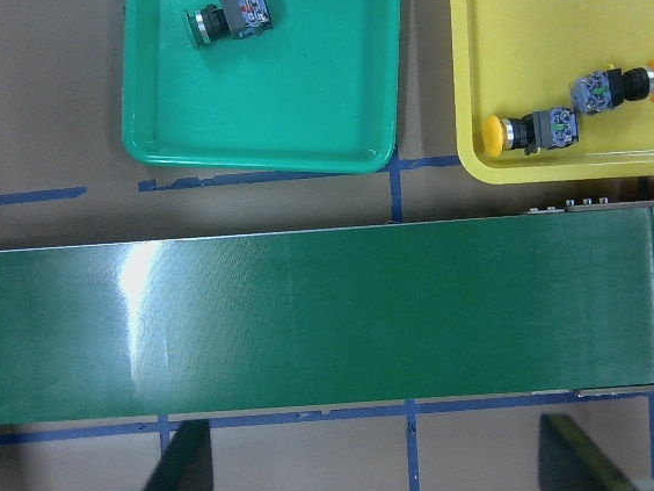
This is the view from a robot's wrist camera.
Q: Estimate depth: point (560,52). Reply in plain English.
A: In this image, the depth of point (560,52) is roughly 50.7 cm.
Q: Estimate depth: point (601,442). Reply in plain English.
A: In this image, the depth of point (601,442) is roughly 52.5 cm.
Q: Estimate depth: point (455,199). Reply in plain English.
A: In this image, the depth of point (455,199) is roughly 51.8 cm.
